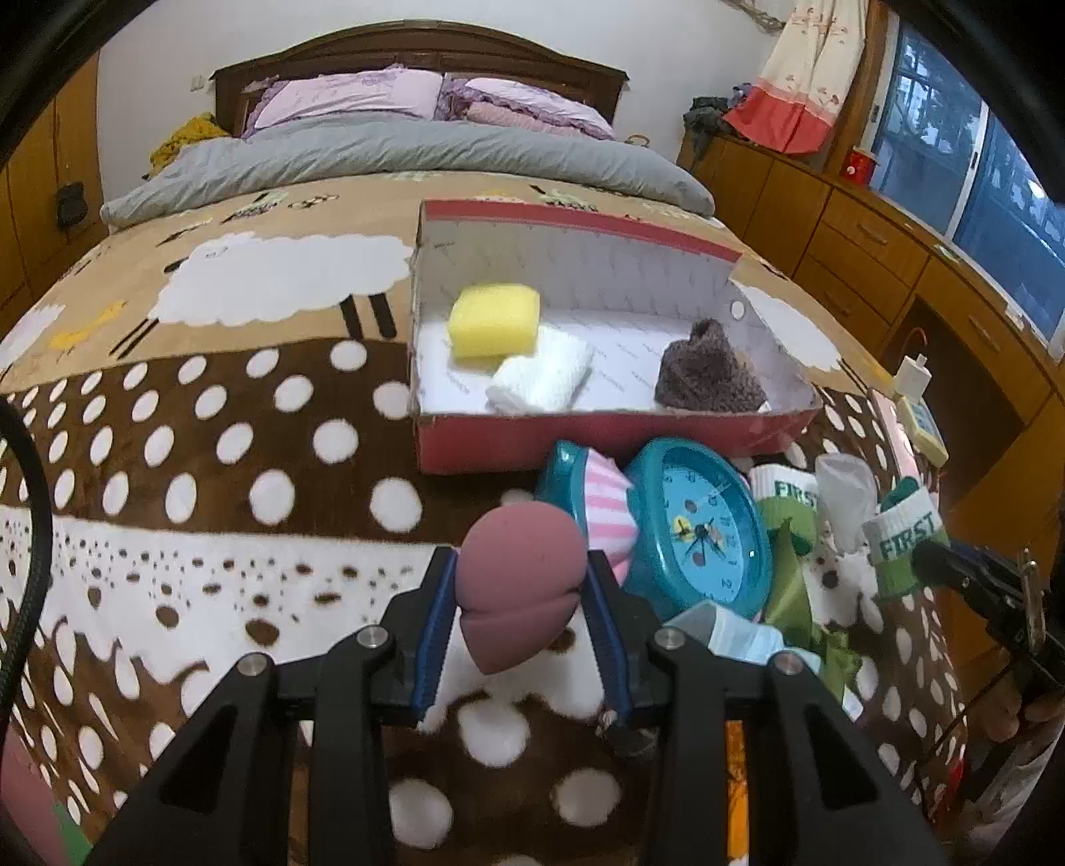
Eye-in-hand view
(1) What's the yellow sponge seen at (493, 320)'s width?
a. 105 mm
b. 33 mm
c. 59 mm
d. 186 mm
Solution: c. 59 mm
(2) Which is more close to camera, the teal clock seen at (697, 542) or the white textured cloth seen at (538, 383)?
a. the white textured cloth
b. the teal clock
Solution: b. the teal clock
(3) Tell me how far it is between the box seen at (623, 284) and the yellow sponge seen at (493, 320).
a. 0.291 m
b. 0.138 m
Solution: b. 0.138 m
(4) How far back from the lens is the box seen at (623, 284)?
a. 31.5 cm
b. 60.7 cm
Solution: a. 31.5 cm
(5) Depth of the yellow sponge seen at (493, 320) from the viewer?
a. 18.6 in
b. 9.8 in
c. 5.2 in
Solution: b. 9.8 in
